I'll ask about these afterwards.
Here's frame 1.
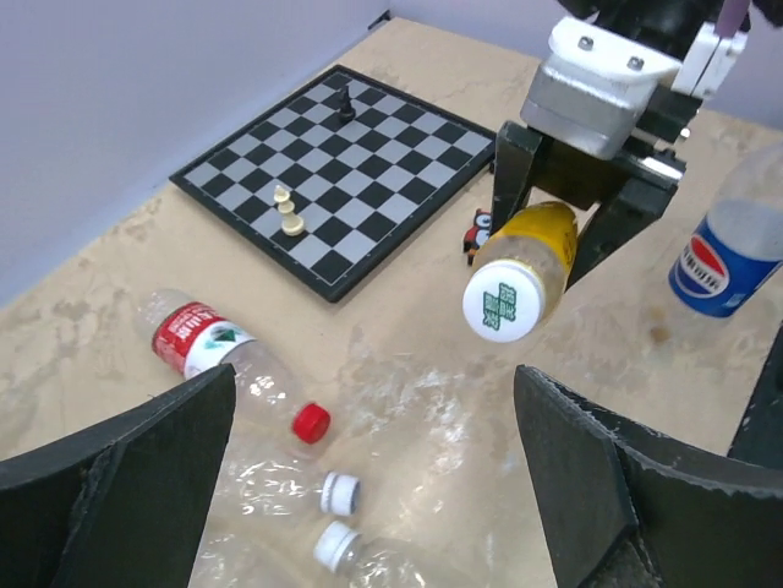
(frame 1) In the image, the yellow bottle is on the right.
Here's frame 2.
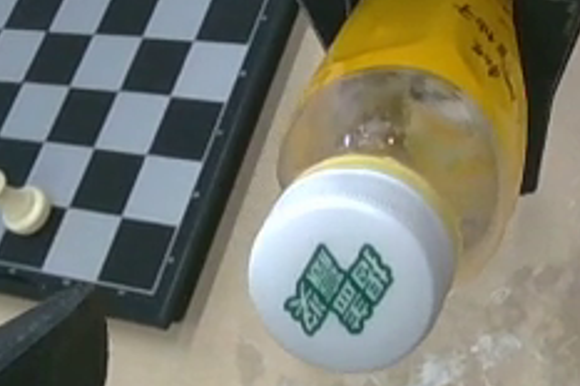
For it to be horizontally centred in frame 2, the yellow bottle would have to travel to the left.
